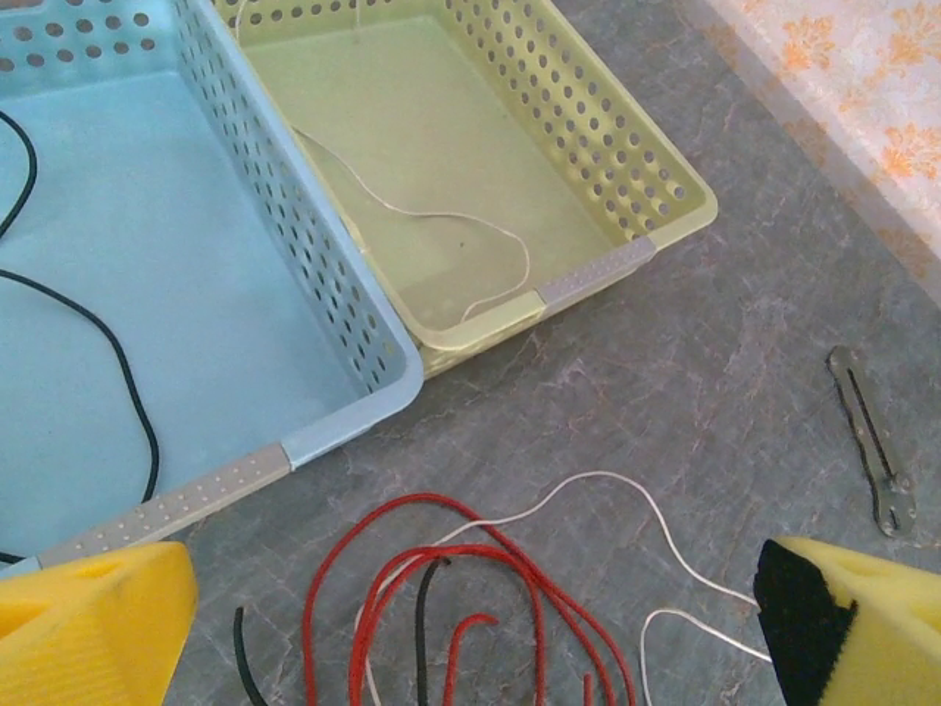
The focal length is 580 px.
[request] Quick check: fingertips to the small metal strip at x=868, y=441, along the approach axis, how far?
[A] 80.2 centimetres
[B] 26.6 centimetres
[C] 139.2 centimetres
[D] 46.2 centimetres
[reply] [B]
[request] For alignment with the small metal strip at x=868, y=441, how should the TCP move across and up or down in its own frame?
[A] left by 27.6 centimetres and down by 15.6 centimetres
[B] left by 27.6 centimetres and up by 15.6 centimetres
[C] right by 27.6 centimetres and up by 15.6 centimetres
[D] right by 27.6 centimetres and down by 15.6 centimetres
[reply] [D]
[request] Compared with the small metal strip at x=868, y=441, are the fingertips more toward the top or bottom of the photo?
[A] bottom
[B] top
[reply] [A]
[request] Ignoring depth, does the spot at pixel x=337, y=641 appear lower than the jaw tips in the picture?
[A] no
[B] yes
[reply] [B]
